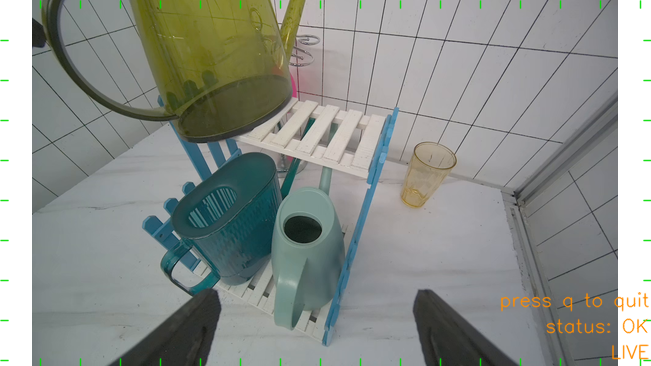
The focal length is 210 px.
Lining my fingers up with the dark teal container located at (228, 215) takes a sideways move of 5 inches left.
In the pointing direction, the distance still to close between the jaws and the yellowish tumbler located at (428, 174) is 13 inches.
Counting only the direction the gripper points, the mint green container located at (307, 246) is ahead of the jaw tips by 5 inches.
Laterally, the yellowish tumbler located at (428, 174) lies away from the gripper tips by 9 inches right.
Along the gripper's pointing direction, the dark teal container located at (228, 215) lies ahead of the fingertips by 6 inches.
